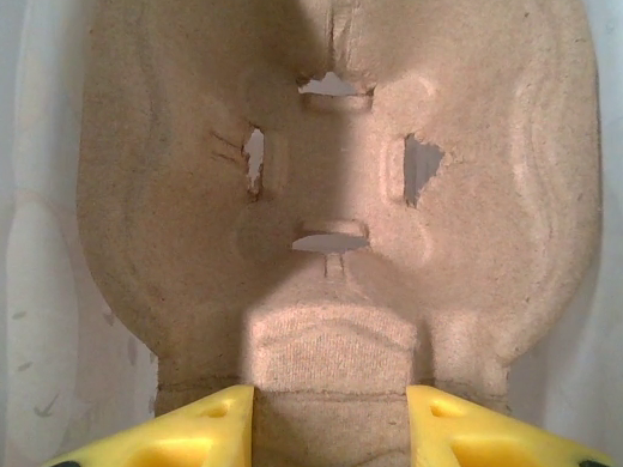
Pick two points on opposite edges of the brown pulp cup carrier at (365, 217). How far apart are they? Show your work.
Real size ≈ 10.1 cm
Edge pixels: (79, 217), (599, 217)
Apparent size = 599 − 79 = 520 px
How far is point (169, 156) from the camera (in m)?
0.095
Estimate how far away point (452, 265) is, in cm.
11.1
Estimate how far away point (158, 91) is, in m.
0.093
